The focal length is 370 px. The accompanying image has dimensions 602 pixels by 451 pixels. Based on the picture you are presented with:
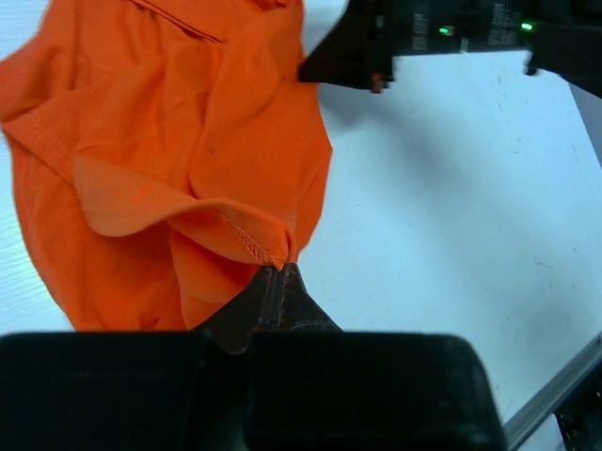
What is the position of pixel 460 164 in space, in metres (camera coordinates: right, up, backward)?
(0.216, 0.083, -0.476)

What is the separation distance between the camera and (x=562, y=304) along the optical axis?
0.521 meters

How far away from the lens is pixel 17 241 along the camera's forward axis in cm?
27.7

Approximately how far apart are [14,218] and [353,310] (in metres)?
0.308

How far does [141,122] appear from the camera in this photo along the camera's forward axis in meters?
0.297

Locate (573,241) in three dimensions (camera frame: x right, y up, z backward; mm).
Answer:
(421, -19, -551)

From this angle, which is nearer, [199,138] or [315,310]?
[315,310]

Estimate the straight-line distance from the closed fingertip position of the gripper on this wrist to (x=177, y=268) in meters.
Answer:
0.131

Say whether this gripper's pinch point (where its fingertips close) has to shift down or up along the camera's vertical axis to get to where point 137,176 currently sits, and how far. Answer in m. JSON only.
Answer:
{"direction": "up", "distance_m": 0.054}

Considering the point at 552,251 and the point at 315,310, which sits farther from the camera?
the point at 552,251

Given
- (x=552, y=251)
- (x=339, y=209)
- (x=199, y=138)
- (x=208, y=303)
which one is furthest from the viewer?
(x=552, y=251)

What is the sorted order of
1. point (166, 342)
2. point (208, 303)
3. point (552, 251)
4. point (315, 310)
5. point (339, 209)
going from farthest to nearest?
point (552, 251) → point (339, 209) → point (208, 303) → point (315, 310) → point (166, 342)

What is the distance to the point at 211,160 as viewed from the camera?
30.5cm

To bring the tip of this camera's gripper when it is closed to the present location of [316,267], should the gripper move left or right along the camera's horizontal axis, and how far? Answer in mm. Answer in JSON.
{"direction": "right", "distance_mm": 28}

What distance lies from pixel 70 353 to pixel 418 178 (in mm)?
450

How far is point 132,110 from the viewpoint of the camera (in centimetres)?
29.1

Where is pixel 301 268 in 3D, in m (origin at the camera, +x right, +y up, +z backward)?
(0.008, -0.039, -0.367)

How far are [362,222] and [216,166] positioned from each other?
0.573ft

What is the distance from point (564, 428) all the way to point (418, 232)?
1.107 feet

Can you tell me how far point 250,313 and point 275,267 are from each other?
0.146 feet

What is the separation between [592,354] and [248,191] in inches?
22.16

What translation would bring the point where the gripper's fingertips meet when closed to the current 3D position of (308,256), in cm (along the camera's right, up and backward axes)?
(2.1, -1.0, -22.2)

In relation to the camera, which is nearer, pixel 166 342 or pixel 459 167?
pixel 166 342

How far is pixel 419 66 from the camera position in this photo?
0.473m

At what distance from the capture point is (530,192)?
20.71 inches

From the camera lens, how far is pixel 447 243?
1.470 ft

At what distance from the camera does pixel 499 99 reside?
1.727 feet
